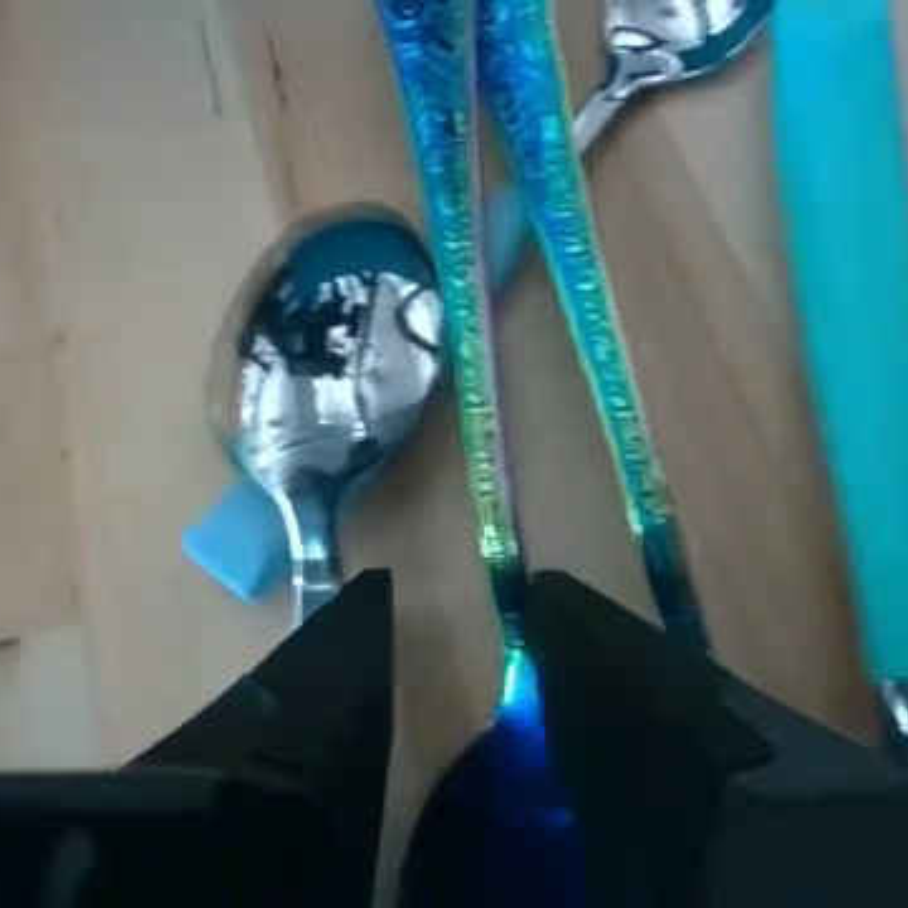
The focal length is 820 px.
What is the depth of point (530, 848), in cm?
10.3
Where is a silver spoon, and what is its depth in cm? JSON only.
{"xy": [324, 364], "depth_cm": 11.8}
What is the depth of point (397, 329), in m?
0.119
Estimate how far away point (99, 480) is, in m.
0.135
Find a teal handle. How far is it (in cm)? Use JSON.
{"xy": [841, 122], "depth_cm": 12.9}
